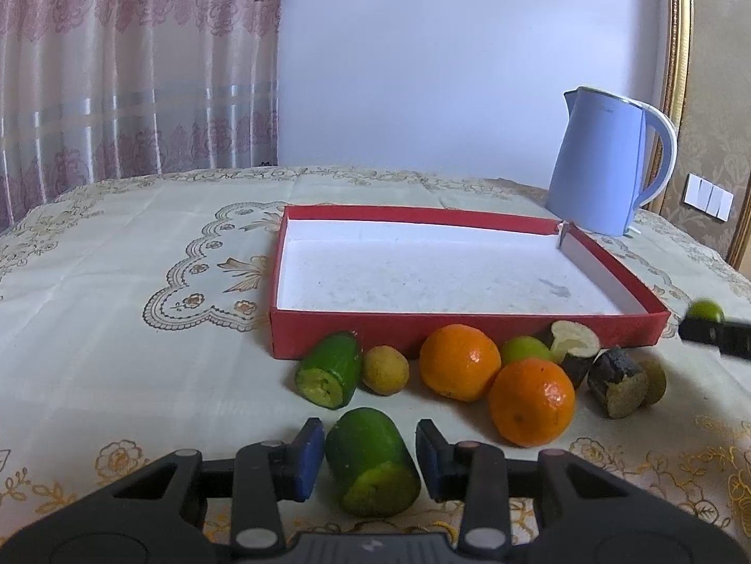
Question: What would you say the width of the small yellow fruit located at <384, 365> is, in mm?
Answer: It's about 24 mm across.

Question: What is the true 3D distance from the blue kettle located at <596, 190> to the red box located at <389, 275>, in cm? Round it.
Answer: Straight line: 41 cm.

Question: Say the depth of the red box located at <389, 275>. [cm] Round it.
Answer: Somewhere near 32 cm.

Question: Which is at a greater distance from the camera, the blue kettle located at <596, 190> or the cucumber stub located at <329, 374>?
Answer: The blue kettle is more distant.

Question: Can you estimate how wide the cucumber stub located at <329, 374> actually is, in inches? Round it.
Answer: Looks like 1 in.

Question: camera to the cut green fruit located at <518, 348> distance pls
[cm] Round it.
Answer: The depth is 21 cm.

